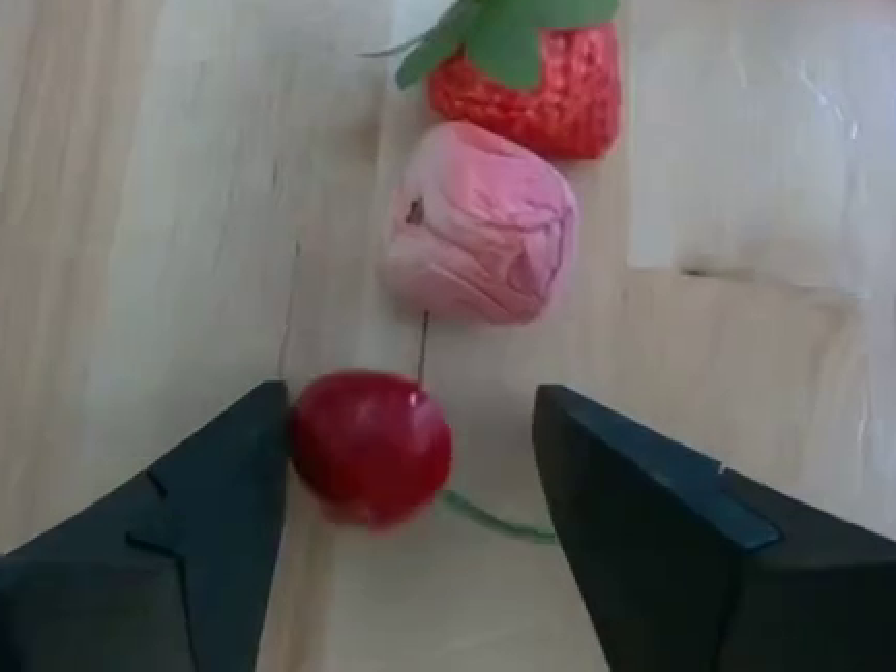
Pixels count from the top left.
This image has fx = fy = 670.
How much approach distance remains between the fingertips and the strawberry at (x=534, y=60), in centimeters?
0.9 cm
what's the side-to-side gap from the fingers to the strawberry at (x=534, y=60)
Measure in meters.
Right by 0.014 m
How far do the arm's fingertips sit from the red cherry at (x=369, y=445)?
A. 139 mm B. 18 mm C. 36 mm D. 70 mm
B
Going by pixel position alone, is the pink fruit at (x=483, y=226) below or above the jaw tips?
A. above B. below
A
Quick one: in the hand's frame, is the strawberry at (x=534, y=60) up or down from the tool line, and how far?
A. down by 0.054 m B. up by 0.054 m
B
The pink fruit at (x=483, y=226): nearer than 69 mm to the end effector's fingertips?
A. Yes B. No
A
